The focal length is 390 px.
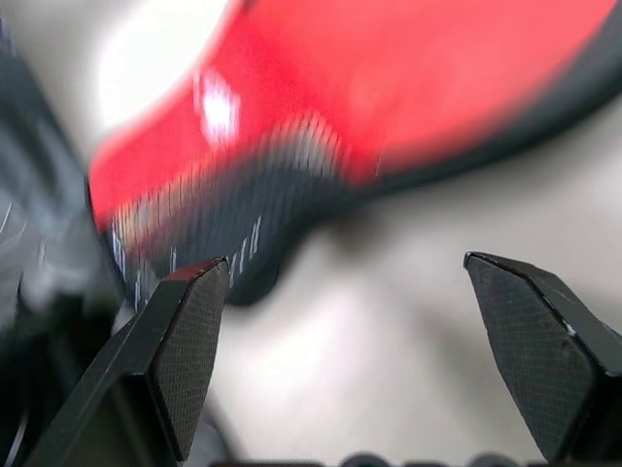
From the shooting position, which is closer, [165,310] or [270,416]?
[165,310]

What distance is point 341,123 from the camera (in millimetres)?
158

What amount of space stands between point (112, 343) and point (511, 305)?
80mm

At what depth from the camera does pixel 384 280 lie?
146mm

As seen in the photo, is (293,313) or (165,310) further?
(293,313)

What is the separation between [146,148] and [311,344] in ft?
0.414

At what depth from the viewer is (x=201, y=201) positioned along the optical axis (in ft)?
0.562

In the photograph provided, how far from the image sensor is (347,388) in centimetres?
14.4

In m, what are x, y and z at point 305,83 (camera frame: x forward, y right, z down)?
(0.168, 0.000, -0.065)

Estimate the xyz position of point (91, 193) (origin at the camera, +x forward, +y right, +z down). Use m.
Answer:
(0.210, -0.118, -0.021)

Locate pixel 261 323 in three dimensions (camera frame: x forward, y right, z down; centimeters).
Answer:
(16.3, -1.9, 3.9)

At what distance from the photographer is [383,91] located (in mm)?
158

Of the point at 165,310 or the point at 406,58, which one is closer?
the point at 165,310

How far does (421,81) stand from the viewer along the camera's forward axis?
0.155 m

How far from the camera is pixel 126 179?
0.635ft

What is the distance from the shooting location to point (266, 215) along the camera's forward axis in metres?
0.157

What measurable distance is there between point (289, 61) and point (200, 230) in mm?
86

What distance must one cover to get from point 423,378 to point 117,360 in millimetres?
104

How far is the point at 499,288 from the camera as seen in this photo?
89mm

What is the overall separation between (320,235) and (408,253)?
3.7cm

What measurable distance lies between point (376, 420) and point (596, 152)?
0.122 metres
